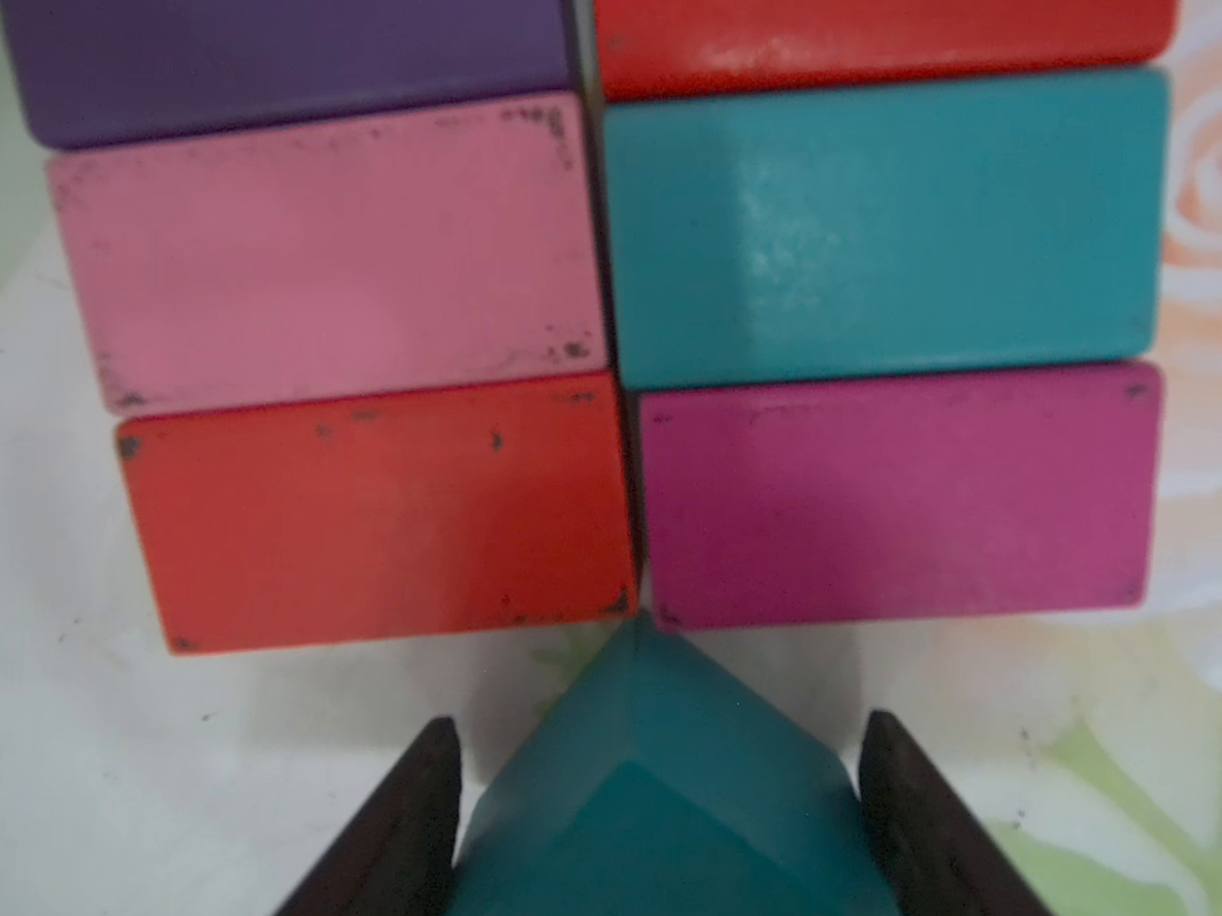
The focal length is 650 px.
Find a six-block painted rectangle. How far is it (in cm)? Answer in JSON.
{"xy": [327, 257], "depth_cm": 7.7}
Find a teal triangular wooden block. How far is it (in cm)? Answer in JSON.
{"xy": [662, 833], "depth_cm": 7.0}
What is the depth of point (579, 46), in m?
0.084
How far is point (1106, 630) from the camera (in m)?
0.097
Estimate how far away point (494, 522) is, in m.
0.082
